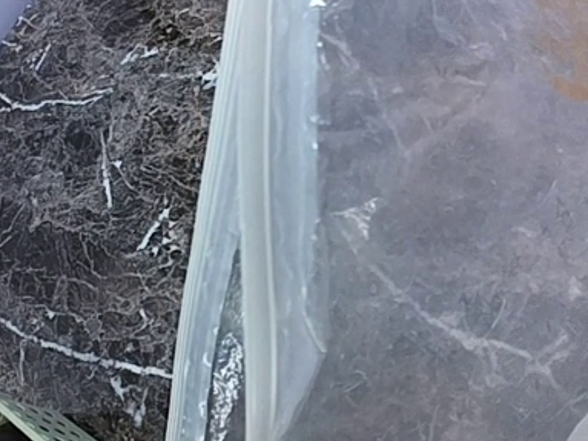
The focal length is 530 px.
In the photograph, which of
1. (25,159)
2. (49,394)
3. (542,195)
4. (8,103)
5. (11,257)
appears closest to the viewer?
(542,195)

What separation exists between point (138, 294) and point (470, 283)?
9.30 inches

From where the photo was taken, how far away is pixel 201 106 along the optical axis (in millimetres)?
424

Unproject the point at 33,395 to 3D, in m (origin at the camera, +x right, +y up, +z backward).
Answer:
(-0.206, -0.139, -0.366)

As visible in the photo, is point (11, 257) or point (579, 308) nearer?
point (579, 308)

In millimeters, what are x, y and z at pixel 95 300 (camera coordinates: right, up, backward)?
(-152, -61, -381)

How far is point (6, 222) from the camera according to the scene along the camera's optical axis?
1.499ft

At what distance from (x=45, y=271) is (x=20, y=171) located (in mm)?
132

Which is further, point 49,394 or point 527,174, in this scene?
point 49,394

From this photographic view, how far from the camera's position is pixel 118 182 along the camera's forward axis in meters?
0.422

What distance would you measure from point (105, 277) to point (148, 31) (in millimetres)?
260

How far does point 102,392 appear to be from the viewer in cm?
34.7

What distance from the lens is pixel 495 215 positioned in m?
0.255

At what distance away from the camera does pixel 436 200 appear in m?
0.256

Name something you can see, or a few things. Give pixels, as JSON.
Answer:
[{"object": "zipper", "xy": [261, 177]}]

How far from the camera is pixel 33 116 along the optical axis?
0.511 m

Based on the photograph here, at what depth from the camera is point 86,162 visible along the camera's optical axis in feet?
1.469

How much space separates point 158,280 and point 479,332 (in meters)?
0.229
